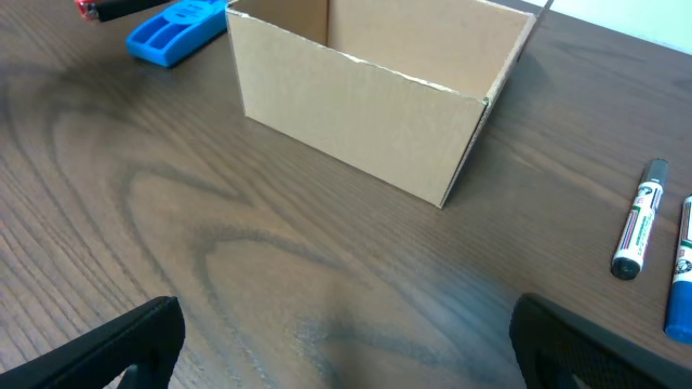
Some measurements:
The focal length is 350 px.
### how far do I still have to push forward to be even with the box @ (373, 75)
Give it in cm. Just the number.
15.4

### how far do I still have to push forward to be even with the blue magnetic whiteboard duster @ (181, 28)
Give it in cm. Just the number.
33.3

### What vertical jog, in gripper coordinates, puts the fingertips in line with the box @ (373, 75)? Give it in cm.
up: 4.8

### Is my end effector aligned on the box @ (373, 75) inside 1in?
nope

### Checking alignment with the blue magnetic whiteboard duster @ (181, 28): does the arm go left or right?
left

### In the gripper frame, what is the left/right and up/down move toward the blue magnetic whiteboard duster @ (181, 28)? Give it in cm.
left: 17.3, then up: 7.7

